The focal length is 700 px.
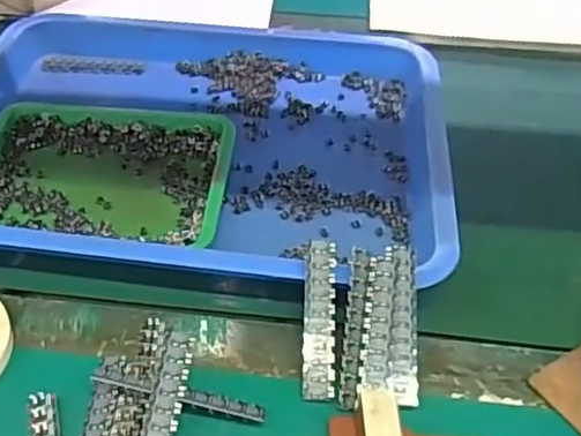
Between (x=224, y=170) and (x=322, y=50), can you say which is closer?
(x=224, y=170)

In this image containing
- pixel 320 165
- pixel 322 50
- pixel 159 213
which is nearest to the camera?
pixel 159 213

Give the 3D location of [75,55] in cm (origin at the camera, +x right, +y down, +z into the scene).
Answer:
(-22.8, -17.2, 72.8)

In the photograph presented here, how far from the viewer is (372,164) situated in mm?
636

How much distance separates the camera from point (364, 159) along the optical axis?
64.1 centimetres

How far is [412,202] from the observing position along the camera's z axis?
1.946 feet

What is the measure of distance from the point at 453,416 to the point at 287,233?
0.189m

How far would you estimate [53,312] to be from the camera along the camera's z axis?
1.598 feet

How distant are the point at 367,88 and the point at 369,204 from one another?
180 millimetres

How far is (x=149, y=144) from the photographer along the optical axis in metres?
0.617

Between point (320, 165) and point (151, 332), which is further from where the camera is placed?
point (320, 165)

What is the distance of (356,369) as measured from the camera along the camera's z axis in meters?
0.450

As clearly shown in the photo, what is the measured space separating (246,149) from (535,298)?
26.8 cm

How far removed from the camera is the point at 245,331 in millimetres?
486

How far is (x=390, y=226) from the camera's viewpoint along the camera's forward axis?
57.4 cm

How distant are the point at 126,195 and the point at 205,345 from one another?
166 millimetres

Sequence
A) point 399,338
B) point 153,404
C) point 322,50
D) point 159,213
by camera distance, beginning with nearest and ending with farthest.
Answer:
point 153,404, point 399,338, point 159,213, point 322,50

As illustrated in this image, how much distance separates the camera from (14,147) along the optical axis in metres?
0.605

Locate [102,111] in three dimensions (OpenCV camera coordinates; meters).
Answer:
(-0.175, -0.099, 0.638)

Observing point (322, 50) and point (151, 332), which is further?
point (322, 50)

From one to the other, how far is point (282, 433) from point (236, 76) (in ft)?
1.334

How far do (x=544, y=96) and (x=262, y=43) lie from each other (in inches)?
11.71

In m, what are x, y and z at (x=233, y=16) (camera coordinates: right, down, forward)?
(-0.068, -0.233, 0.818)
